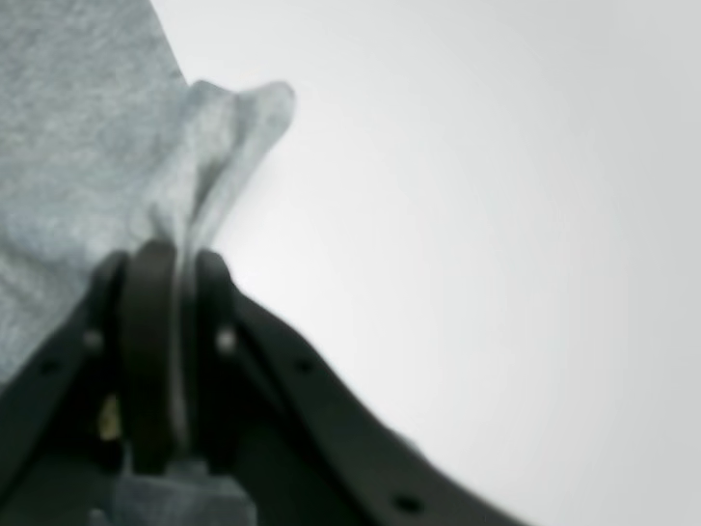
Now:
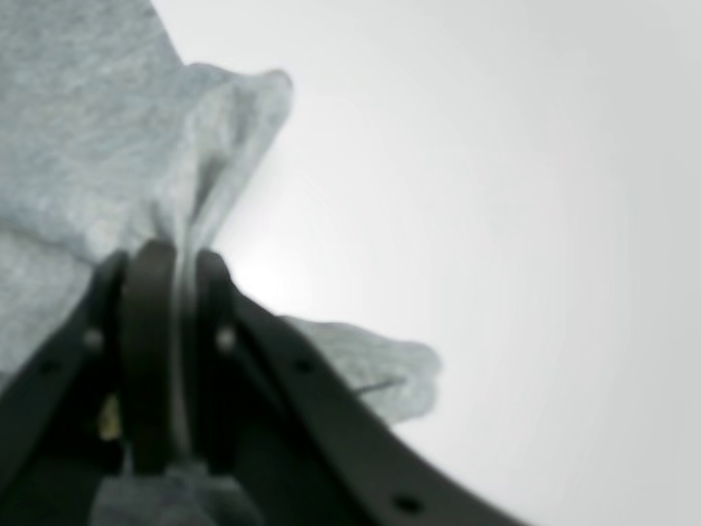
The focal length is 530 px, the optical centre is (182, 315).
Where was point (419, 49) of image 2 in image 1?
[419, 187]
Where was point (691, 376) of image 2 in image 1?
[662, 507]
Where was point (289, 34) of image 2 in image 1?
[299, 165]
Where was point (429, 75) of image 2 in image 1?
[427, 211]
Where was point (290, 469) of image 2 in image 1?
on the gripper
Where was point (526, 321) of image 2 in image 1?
[509, 448]
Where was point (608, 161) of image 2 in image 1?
[590, 300]
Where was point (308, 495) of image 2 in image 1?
on the gripper
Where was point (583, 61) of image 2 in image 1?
[570, 206]
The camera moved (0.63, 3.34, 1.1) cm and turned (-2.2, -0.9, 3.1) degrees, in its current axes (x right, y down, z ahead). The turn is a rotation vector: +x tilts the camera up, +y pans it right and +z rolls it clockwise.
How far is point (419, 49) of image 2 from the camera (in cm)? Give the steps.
Same point in image 1: (419, 187)
Lens distortion: small
Without the rotation = (419, 187) rotated by (2.2, 0.9, -3.1) degrees = (424, 151)
Shift in y = 151 - 49 = 102 px
Pixels from centre = 151 - 315 = -164 px
Depth = (focal length * move down - pixels from centre * move ahead) / shift = (530 * 3.34 - (-164) * 1.1) / 102 = (1770.2 - (-180.4)) / 102 = 1950.6 / 102 = 19.1 cm
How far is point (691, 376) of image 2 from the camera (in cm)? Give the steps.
Same point in image 1: (662, 507)
Lens distortion: too large to triangulate
Estimated depth ≈ 18.9 cm
